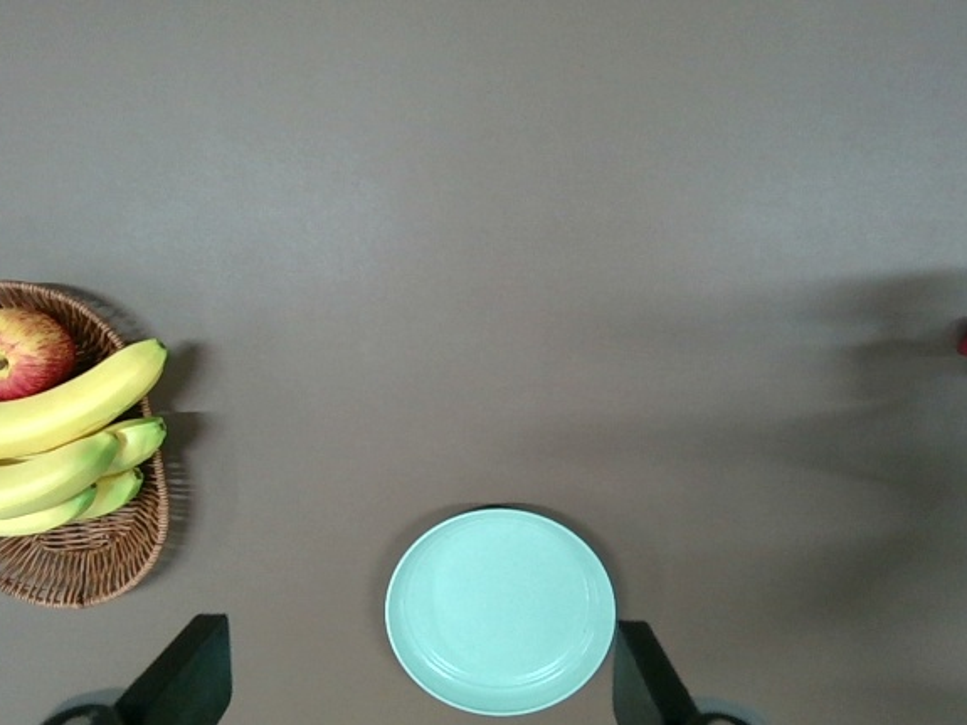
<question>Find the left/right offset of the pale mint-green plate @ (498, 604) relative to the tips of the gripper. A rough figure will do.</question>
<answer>right: 0.04 m</answer>
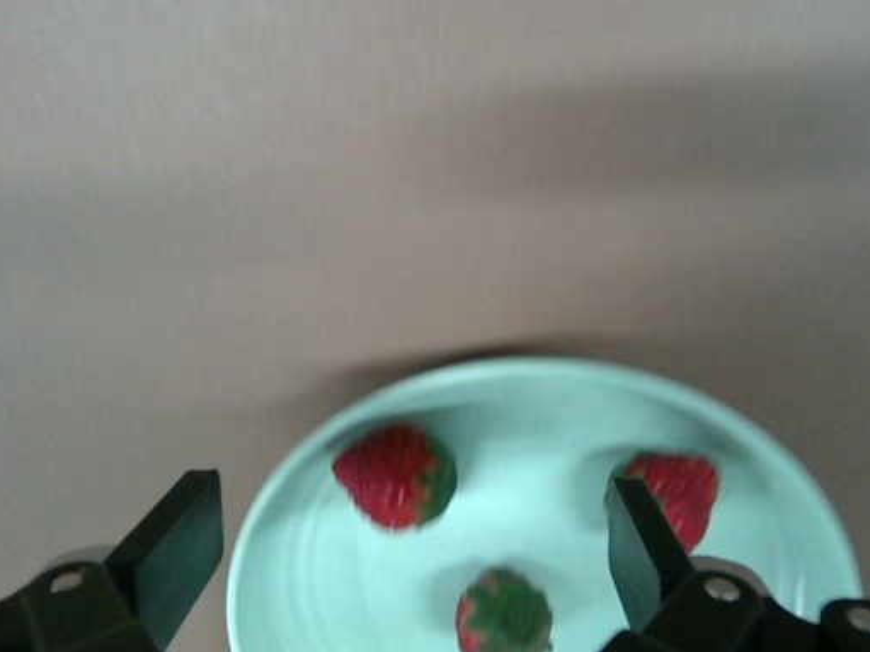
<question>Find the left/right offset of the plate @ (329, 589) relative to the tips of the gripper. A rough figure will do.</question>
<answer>left: 0.04 m</answer>
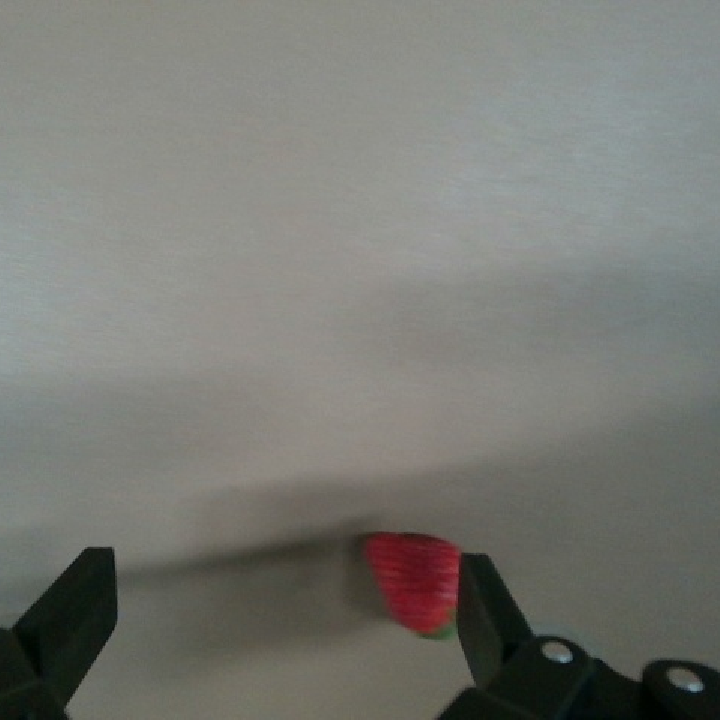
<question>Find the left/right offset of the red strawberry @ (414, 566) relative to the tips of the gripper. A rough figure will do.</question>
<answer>right: 0.04 m</answer>
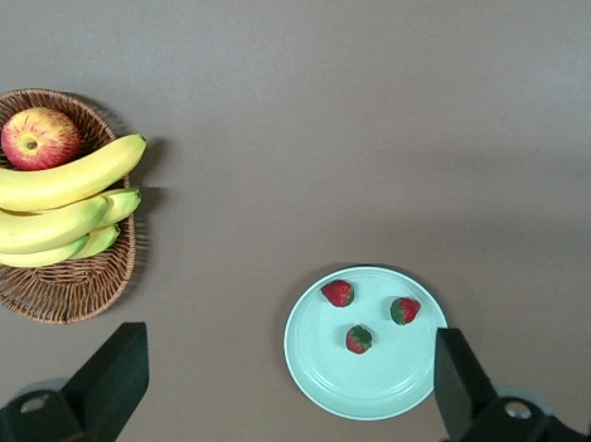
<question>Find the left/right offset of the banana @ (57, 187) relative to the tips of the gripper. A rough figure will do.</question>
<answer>left: 0.27 m</answer>
